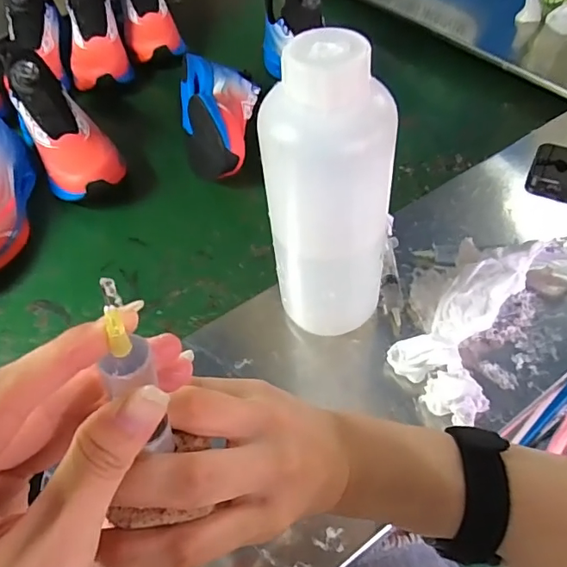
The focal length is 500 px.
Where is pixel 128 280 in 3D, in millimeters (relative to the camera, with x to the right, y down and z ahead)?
(-176, -3, 565)

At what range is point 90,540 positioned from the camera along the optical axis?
149 mm

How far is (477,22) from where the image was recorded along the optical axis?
100.8cm

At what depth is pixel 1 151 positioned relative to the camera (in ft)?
2.033

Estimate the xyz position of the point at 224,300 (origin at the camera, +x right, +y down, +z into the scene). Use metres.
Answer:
(-0.063, 0.018, 0.532)

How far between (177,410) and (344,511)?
0.386 feet

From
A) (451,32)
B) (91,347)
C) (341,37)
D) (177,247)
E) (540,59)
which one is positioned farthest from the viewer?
(451,32)

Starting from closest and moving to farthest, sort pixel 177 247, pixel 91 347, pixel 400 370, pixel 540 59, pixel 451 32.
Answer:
pixel 91 347
pixel 400 370
pixel 177 247
pixel 540 59
pixel 451 32

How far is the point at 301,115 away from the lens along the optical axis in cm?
30.4

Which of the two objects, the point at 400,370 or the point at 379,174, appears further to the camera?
the point at 400,370

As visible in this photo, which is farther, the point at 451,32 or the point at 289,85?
the point at 451,32

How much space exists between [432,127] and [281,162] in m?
0.471

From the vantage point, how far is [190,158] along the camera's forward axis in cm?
66.8

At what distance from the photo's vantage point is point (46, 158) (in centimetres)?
62.6

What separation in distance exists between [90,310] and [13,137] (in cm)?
29.1

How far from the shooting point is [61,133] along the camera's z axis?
627 millimetres

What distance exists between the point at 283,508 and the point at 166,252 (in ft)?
1.398

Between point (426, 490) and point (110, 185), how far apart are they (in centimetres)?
54.7

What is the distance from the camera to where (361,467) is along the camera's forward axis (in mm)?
259

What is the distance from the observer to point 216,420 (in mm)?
204

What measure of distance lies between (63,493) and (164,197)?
1.731ft

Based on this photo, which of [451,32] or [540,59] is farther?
[451,32]

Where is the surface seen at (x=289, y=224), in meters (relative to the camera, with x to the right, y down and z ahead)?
(0.004, -0.045, 0.378)
